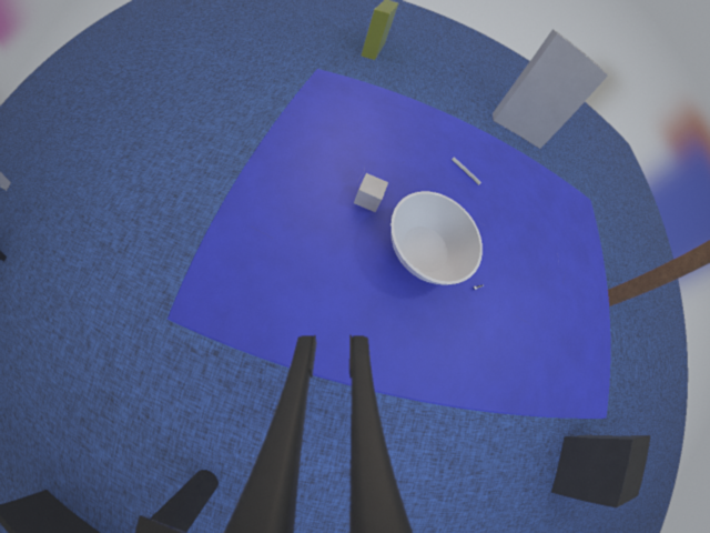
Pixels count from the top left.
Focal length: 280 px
Question: What's the camera's distance to point (474, 521)? Tell me briefly.
Answer: Roughly 800 millimeters from the viewpoint.

Question: What's the camera's distance to the cube at (371, 192)? Tell me briefly.
Answer: Roughly 332 millimeters from the viewpoint.

Question: What's the camera's distance to the bowl at (435, 238)? Tell me briefly.
Answer: Roughly 359 millimeters from the viewpoint.

Question: What's the camera's distance to point (528, 471)? Tell me briefly.
Answer: Roughly 921 millimeters from the viewpoint.

Question: What's the camera's distance to point (182, 403)? Tell me briefly.
Answer: Roughly 790 millimeters from the viewpoint.

Question: What's the camera's distance to point (239, 478)? Tell me briefly.
Answer: Roughly 737 millimeters from the viewpoint.

Question: What's the z-distance of point (363, 231) from the camera? Answer in a sentence.
Answer: The depth is 345 millimeters.

Question: Range to point (504, 224)? Answer in a sentence.
Answer: The camera is 405 millimeters from point (504, 224).

